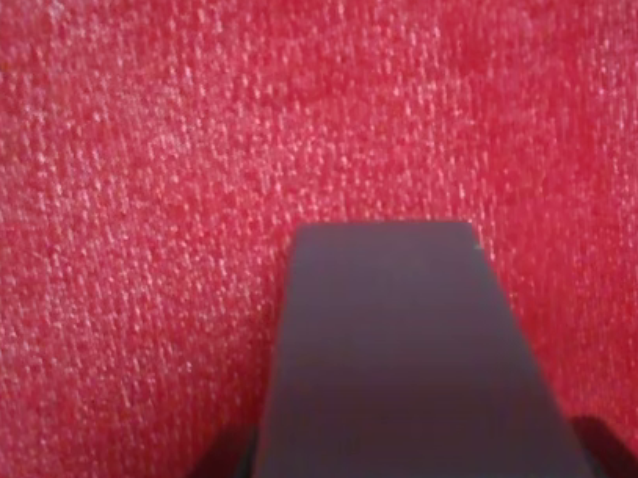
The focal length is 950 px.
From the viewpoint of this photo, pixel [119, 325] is 19.6 centimeters away.
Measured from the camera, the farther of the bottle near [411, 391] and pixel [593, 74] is pixel [593, 74].
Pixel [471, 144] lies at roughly 18.7 centimeters from the camera.
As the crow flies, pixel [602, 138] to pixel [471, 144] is 2.6 centimeters.
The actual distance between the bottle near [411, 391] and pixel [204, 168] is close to 8.9 centimeters.
